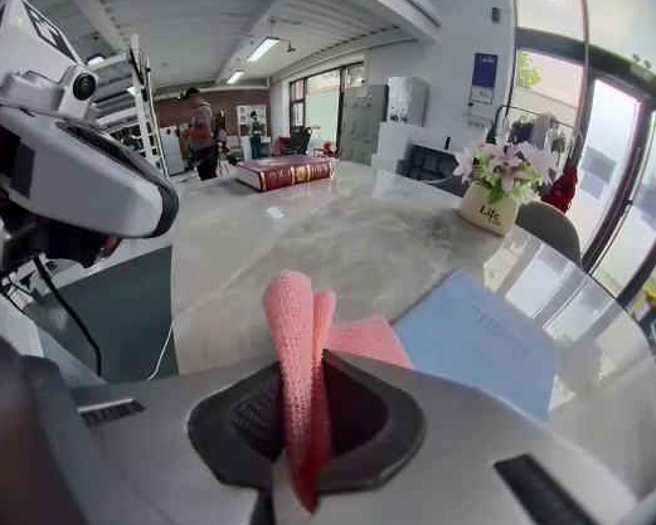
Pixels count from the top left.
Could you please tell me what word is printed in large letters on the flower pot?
Life
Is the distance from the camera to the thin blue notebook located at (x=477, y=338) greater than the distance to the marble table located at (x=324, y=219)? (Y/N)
N
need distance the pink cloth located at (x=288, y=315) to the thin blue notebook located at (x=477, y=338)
15.9 centimeters
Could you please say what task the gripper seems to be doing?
Handling a pink cloth on the table
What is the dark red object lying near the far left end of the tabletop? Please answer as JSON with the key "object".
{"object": "book"}
